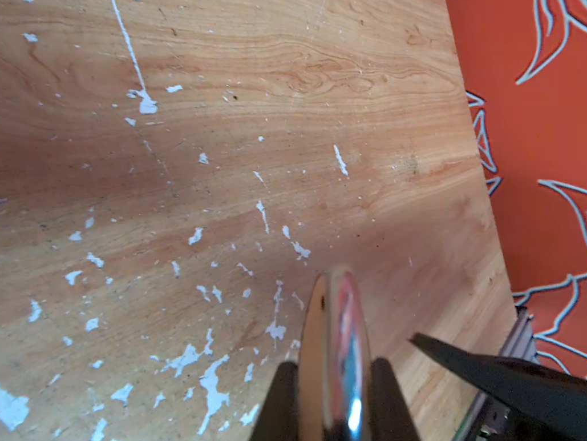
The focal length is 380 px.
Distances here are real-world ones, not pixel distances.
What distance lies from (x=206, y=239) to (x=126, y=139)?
0.071 metres

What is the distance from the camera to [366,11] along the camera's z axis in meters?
0.401

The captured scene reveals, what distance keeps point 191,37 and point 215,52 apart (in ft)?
0.063

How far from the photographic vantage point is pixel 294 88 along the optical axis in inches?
12.17

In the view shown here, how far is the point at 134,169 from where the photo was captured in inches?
8.52

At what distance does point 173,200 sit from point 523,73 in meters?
0.634

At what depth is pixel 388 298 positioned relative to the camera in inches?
14.72

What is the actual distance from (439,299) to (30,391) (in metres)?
0.383

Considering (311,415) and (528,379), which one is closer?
(311,415)

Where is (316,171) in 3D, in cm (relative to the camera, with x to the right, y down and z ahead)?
(2.1, -4.0, 31.9)

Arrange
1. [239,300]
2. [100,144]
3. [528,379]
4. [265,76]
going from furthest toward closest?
[265,76], [239,300], [100,144], [528,379]

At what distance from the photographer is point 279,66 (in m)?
0.299

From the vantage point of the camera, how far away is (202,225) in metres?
0.242

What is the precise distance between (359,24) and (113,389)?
1.187 ft

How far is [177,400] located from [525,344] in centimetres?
62.9

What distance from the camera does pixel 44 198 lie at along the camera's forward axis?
0.615ft

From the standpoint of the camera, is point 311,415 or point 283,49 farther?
point 283,49

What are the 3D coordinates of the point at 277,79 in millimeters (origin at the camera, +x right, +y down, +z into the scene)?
(-12, -105, 295)

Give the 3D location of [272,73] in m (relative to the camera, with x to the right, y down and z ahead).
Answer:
(-0.015, -0.110, 0.294)

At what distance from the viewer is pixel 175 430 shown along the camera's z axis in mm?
224

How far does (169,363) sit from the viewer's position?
0.224m

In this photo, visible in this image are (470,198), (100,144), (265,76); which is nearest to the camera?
(100,144)
